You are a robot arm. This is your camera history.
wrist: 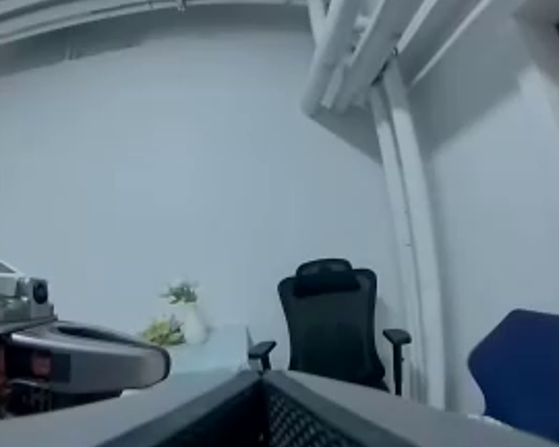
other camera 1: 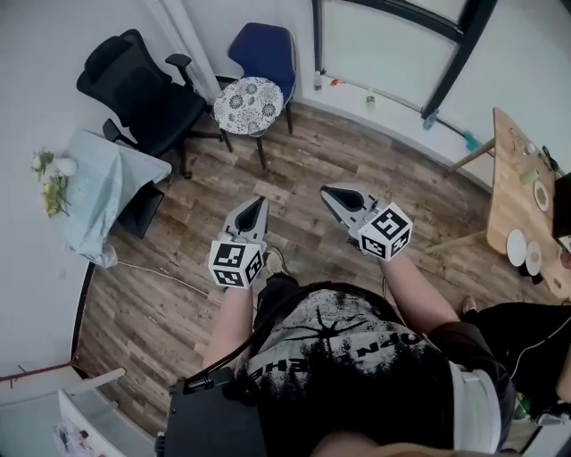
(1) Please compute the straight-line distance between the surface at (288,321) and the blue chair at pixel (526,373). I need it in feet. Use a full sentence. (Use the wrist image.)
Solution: Taking depth into account, the surface at (288,321) and the blue chair at pixel (526,373) are 4 feet apart.
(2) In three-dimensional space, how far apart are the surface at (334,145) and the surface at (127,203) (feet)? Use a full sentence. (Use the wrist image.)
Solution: Between the surface at (334,145) and the surface at (127,203), the distance is 4 feet.
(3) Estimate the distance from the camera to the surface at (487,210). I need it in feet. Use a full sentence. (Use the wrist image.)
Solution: In camera coordinates, the surface at (487,210) has a depth of 4 feet.
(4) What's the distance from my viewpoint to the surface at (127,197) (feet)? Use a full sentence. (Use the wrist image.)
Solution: In camera coordinates, the surface at (127,197) has a depth of 6 feet.
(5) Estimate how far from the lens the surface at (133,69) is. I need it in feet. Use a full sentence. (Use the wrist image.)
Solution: Judging by eye, the surface at (133,69) is 6 feet from the camera.
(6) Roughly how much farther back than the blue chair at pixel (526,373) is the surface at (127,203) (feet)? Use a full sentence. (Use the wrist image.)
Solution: The distance from the camera to the surface at (127,203) minus the distance to the blue chair at pixel (526,373) comes out to 3 feet.
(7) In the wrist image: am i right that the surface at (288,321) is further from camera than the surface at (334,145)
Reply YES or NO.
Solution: NO
